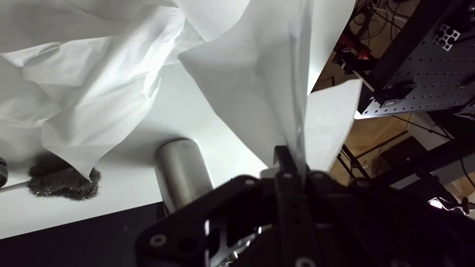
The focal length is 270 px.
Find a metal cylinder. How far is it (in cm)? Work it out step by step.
Location: (181, 170)
Edge pixels: (157, 181), (205, 164)
Apparent size = √((205 - 157)² + (181 - 164)²) = 51 px
Actual size ≈ 8.7 cm
Distance = focal length · actual size / apparent size = 270 · 8.7 / 51 = 46.1 cm
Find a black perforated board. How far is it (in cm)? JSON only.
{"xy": [434, 81], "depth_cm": 58.8}
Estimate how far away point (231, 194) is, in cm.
11.0
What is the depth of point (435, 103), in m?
0.67
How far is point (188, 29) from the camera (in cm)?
34.5
